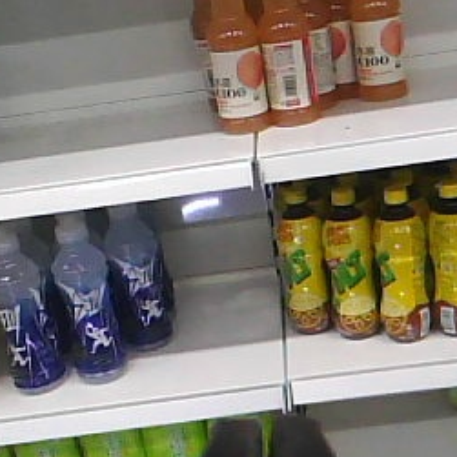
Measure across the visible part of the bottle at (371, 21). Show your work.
Actual span ≈ 5.9 cm
Opposite edges: (353, 23), (400, 18)
Span in pixels = sqrt((400 - 353)^2 + (23 - 18)^2) = 47 px
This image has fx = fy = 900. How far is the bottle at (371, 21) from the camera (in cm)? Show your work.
Depth = focal length * actual span / span in pixels = 900 * 5.9 / 47 = 113.0 cm
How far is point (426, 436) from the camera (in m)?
1.40
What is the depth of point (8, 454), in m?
1.33
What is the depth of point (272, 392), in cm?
113.6
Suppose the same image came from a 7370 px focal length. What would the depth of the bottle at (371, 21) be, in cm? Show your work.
Depth = focal length * actual span / span in pixels = 7370 * 5.9 / 47 = 925.2 cm
